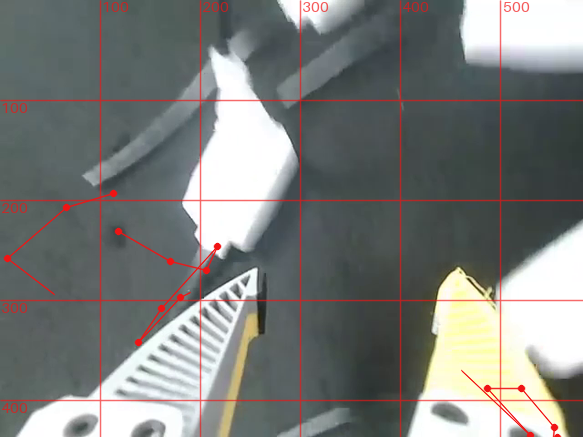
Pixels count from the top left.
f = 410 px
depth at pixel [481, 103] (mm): 180
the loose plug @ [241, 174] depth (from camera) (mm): 172
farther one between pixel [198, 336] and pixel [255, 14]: pixel [255, 14]
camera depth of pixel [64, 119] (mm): 238
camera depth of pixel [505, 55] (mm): 177
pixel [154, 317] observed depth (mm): 185
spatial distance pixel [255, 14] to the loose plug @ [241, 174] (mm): 108
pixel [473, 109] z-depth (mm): 180
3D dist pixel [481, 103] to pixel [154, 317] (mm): 171
